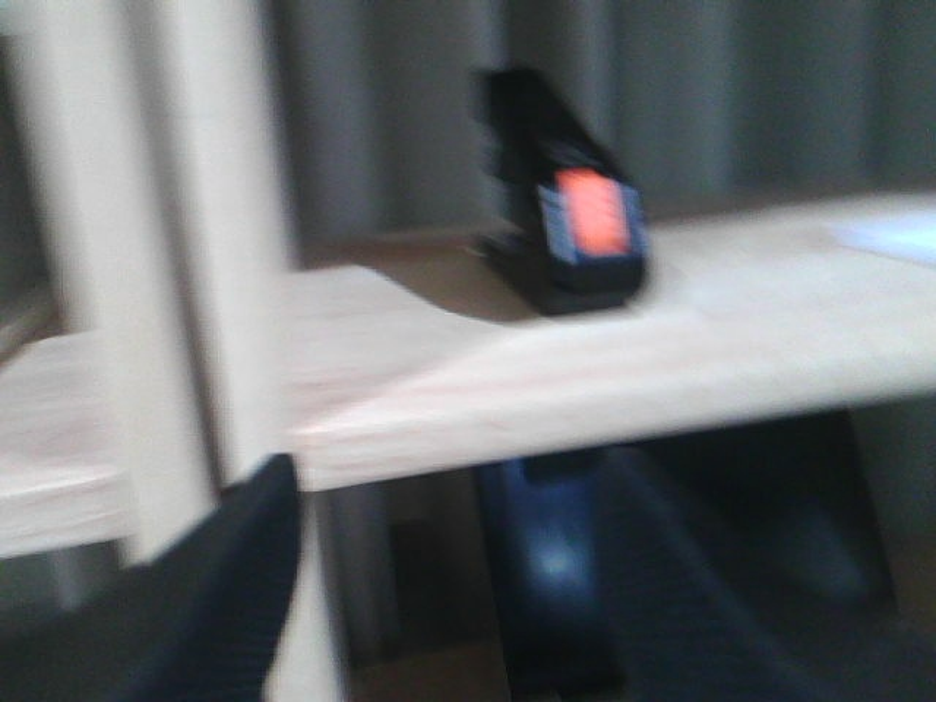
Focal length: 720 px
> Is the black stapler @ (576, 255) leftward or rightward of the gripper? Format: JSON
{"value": "right"}
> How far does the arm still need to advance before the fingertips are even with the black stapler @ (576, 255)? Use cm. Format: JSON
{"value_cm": 14.8}
